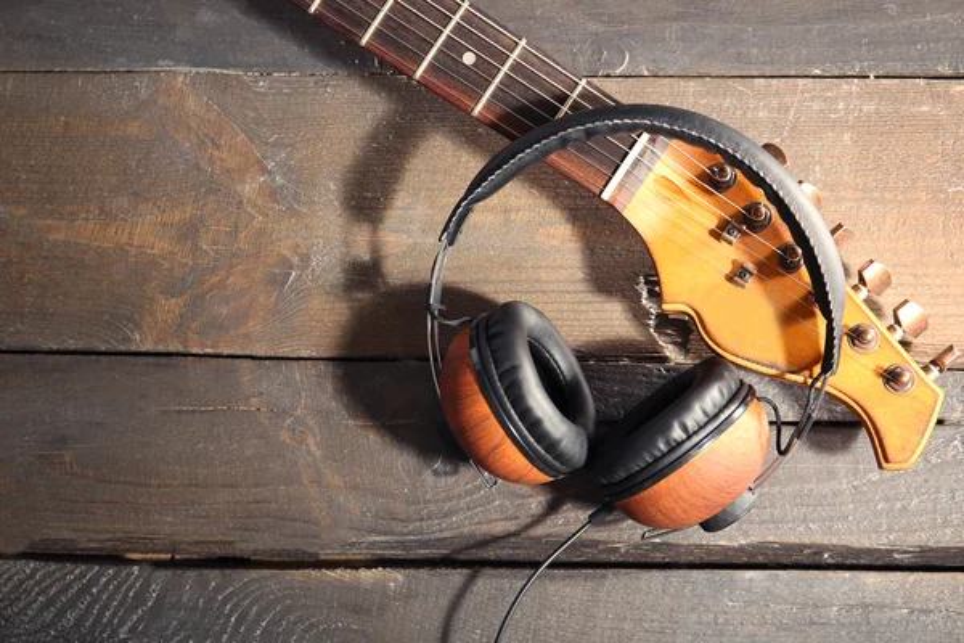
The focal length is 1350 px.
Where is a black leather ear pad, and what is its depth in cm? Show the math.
Position in the image: (534, 386)
Endpoints: (497, 311), (574, 468)
Size in the image = √((574 - 497)² + (468 - 311)²) = 175 px
Physical size ≈ 7.7 cm
Depth = focal length × physical size / size in the image = 1350 × 7.7 / 175 = 59.4 cm
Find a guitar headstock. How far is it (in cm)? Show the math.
Position in the image: (775, 296)
Endpoints: (643, 164), (932, 428)
Size in the image = √((932 - 643)² + (428 - 164)²) = 391 px
Physical size ≈ 17.9 cm
Depth = focal length × physical size / size in the image = 1350 × 17.9 / 391 = 61.8 cm
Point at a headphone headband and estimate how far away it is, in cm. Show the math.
Position in the image: (693, 134)
Endpoints: (503, 150), (828, 230)
Size in the image = √((828 - 503)² + (230 - 150)²) = 335 px
Physical size ≈ 13.9 cm
Depth = focal length × physical size / size in the image = 1350 × 13.9 / 335 = 56.0 cm
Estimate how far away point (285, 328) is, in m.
0.692
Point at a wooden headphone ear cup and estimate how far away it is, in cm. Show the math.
Position in the image: (479, 420)
Endpoints: (445, 352), (518, 483)
Size in the image = √((518 - 445)² + (483 - 352)²) = 150 px
Physical size ≈ 6.6 cm
Depth = focal length × physical size / size in the image = 1350 × 6.6 / 150 = 59.4 cm
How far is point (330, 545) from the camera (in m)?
0.690
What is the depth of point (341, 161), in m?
0.691
